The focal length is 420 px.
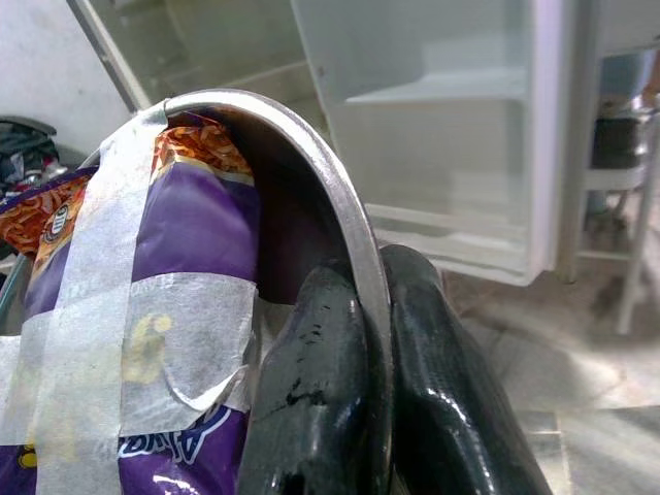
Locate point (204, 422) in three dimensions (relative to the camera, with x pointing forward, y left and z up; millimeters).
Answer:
(90, 27, -39)

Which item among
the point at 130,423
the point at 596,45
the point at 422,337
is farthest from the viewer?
the point at 596,45

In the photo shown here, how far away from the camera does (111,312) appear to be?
0.347 ft

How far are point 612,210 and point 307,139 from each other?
3.127ft

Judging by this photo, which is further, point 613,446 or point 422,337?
point 613,446

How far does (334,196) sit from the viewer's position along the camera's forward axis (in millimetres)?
86

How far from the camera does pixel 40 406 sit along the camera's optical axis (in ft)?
0.355

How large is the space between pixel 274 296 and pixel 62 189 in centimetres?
8.5

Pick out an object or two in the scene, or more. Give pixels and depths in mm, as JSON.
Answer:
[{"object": "purple snack packet", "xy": [175, 248], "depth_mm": 105}]

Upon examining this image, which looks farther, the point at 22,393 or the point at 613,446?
the point at 613,446

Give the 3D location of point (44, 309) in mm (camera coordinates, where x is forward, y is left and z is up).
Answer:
(121, 84, -19)

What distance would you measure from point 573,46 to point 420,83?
211 millimetres

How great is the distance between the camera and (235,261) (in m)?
0.109

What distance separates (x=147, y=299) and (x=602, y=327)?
1.045 meters

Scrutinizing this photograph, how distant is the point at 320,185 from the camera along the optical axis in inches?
3.82

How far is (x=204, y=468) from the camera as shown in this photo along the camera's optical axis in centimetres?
8.7

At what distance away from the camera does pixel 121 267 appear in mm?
110

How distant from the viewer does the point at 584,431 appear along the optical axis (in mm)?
766
